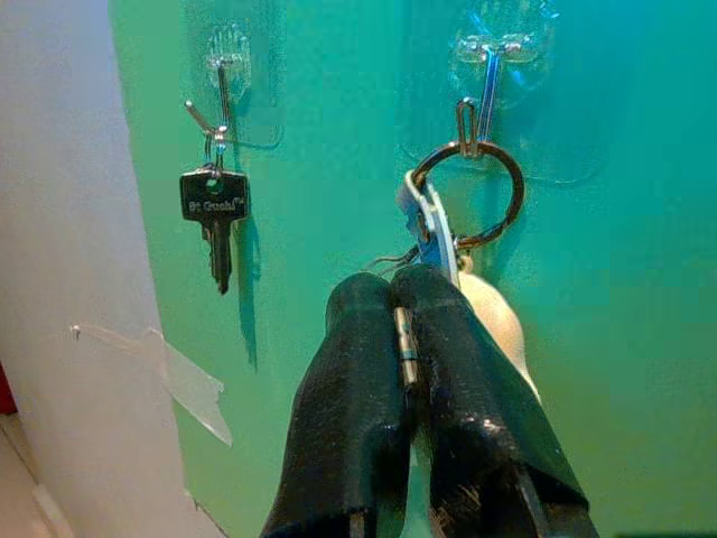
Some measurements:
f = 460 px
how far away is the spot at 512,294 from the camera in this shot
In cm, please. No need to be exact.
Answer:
About 12cm.
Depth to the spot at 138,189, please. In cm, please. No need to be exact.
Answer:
About 25cm.
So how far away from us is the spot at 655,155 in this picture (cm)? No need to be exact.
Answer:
About 9cm.
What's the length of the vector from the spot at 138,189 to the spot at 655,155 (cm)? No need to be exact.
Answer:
About 24cm.
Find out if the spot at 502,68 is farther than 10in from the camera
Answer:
Nope.
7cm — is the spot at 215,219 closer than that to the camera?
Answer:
Nope.
